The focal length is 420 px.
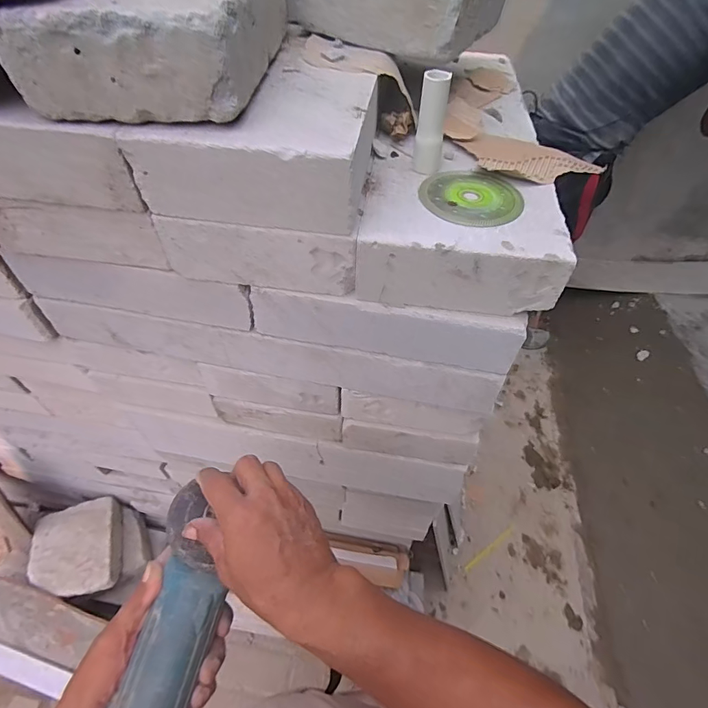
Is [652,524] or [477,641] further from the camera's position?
[652,524]

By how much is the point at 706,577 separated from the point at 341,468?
140.2 cm

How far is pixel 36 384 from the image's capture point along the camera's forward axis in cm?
76.1

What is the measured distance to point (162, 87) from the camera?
0.322 meters

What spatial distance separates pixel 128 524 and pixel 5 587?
299mm

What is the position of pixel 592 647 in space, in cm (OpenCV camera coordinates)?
(71.6, 88.1, 124.9)

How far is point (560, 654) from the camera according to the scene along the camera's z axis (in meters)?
1.240

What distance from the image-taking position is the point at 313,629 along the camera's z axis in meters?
0.301

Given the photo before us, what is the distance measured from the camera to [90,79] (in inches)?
12.85

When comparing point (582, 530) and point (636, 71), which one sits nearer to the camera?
point (636, 71)

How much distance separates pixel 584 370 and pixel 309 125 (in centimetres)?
186.0

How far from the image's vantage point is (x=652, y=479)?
4.964 ft

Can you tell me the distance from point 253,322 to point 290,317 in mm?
50

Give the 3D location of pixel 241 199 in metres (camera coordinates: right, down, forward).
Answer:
(-0.101, -0.139, 0.374)

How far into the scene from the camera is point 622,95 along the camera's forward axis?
1.143 m

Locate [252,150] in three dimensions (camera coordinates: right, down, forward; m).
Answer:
(-0.081, -0.162, 0.332)

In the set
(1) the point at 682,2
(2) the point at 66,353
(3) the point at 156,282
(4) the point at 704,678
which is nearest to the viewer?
(3) the point at 156,282

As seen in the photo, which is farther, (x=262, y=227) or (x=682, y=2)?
(x=682, y=2)

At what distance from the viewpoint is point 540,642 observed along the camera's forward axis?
126.1 centimetres

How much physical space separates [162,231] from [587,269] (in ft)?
7.839

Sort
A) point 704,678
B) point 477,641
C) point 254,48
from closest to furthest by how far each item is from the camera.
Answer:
point 477,641 → point 254,48 → point 704,678

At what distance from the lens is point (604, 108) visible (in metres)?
1.179

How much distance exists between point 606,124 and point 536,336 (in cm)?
99.0
